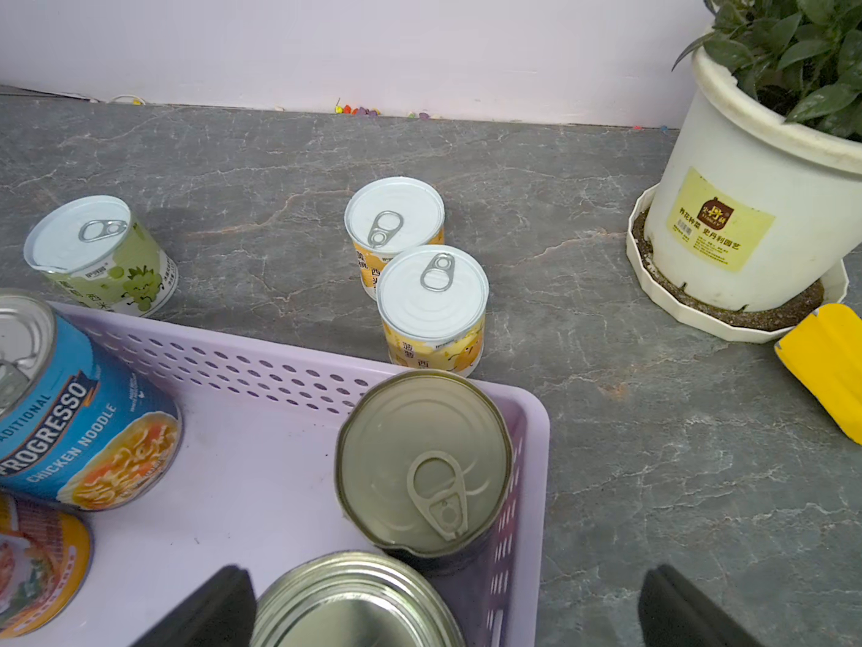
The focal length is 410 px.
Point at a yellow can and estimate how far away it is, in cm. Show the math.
Location: (396, 208)
Endpoints: (356, 251), (434, 189)
Span in the image = sqrt((434 - 356)^2 + (251 - 189)^2) = 100 px
Actual span: about 7.8 cm
Depth = focal length * actual span / span in the image = 410 * 7.8 / 100 = 32.0 cm
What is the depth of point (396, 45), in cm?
42.8
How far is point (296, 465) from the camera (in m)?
0.279
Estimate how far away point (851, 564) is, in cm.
24.3
